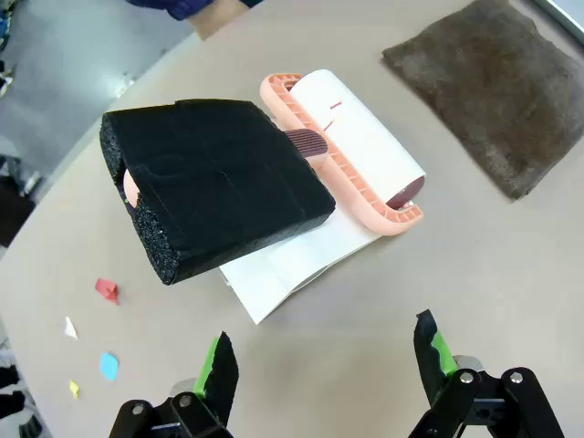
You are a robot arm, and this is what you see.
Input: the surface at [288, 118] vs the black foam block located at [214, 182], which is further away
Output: the surface at [288, 118]
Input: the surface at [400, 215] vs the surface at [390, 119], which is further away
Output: the surface at [390, 119]
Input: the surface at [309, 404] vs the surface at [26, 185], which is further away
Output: the surface at [26, 185]
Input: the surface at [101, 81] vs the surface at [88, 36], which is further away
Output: the surface at [101, 81]
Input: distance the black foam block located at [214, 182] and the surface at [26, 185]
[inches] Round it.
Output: about 62 inches
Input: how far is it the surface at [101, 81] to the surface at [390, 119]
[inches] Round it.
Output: about 48 inches
